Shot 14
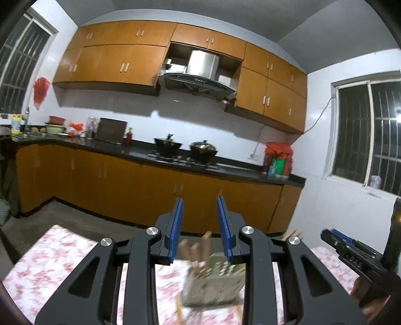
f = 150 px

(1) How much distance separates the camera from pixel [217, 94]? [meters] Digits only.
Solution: 1.72
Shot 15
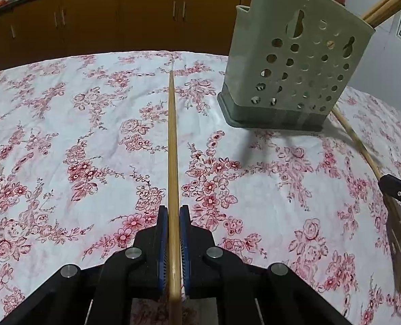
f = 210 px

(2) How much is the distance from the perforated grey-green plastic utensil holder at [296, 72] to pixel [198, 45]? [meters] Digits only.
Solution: 1.29
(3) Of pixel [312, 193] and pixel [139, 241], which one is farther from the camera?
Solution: pixel [312, 193]
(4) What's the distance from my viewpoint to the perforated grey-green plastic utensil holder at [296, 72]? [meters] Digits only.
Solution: 0.16
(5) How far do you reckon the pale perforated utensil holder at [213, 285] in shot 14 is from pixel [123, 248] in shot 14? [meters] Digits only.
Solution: 0.27
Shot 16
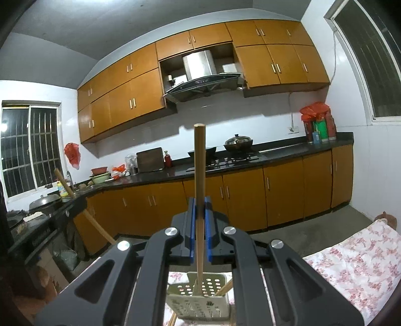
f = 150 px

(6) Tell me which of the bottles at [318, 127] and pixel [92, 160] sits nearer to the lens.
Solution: bottles at [318, 127]
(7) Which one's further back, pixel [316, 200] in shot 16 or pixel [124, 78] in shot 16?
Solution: pixel [124, 78] in shot 16
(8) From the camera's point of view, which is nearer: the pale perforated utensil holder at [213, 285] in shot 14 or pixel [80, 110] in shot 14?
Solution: pale perforated utensil holder at [213, 285] in shot 14
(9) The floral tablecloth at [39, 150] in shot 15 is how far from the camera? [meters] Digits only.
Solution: 0.14
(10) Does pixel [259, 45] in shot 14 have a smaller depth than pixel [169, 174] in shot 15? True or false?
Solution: False.
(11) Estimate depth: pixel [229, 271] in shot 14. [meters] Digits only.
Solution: 0.28
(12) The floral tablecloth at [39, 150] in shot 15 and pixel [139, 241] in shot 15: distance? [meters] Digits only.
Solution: 0.13
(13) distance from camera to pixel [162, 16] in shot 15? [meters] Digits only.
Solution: 1.04
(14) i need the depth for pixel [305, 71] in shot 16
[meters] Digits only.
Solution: 1.22
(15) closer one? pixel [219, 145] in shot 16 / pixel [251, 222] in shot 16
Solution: pixel [251, 222] in shot 16
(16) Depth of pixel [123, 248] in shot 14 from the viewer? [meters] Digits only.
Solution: 0.07
